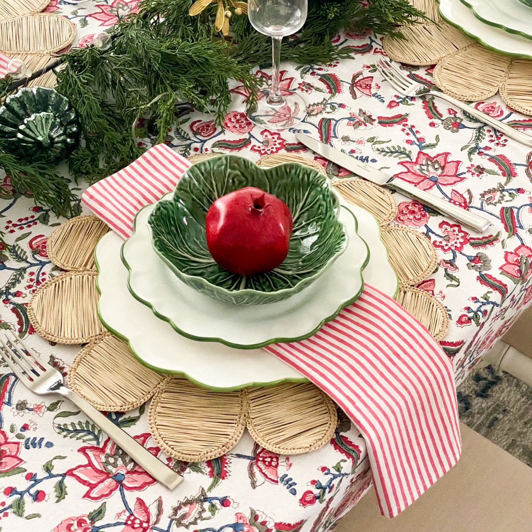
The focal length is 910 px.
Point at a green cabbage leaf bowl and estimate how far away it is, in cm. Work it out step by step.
Pixel: (231, 177)
Edges: (151, 228), (344, 227)
Span in pixels = √((344 − 151)² + (228 − 227)²) = 193 px
Physical span ≈ 18.0 cm
Distance = focal length × physical span / span in pixels = 910 × 18.0 / 193 = 84.9 cm
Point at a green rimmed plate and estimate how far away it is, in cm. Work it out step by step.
Pixel: (201, 354)
Edges: (107, 329), (394, 295)
Span in pixels = √((394 − 107)² + (329 − 295)²) = 289 px
Physical span ≈ 25.2 cm
Distance = focal length × physical span / span in pixels = 910 × 25.2 / 289 = 79.3 cm
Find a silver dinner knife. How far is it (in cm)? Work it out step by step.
Pixel: (394, 184)
Edges: (295, 136), (487, 227)
Span in pixels = √((487 − 295)² + (227 − 136)²) = 212 px
Physical span ≈ 22.5 cm
Distance = focal length × physical span / span in pixels = 910 × 22.5 / 212 = 96.6 cm
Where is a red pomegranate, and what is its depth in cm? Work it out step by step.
Pixel: (249, 231)
Edges: (205, 221), (289, 241)
Span in pixels = √((289 − 205)² + (241 − 221)²) = 86 px
Physical span ≈ 7.5 cm
Distance = focal length × physical span / span in pixels = 910 × 7.5 / 86 = 79.4 cm
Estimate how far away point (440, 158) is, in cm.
100.1
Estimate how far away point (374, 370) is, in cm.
77.3
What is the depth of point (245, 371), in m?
0.770
